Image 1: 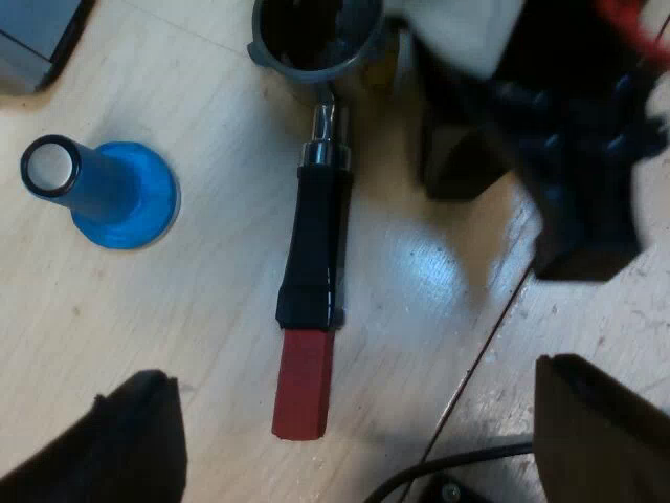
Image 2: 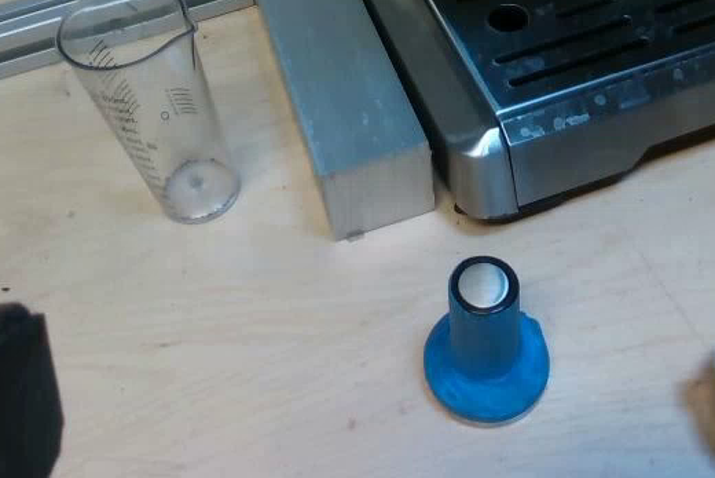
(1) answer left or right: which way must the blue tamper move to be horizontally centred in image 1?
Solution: right
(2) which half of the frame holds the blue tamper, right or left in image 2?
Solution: right
